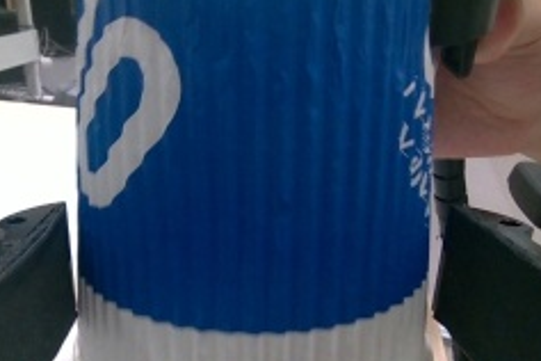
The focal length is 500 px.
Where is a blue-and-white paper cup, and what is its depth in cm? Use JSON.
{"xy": [254, 359], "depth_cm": 8.5}
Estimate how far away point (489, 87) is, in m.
0.188
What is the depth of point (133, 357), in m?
0.092
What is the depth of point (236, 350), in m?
0.085
